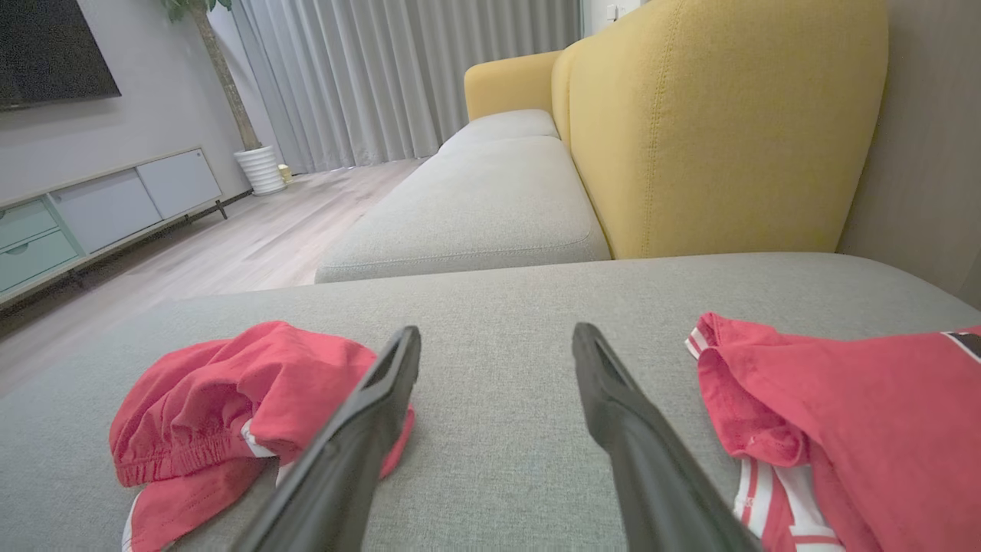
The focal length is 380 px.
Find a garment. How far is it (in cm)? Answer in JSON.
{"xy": [233, 401], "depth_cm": 21.9}
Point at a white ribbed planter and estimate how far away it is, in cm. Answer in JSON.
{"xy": [257, 159], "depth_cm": 309.4}
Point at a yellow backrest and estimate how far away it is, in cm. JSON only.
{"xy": [723, 96], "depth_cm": 44.4}
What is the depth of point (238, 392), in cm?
21.7
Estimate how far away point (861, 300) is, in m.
0.329
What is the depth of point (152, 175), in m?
2.121
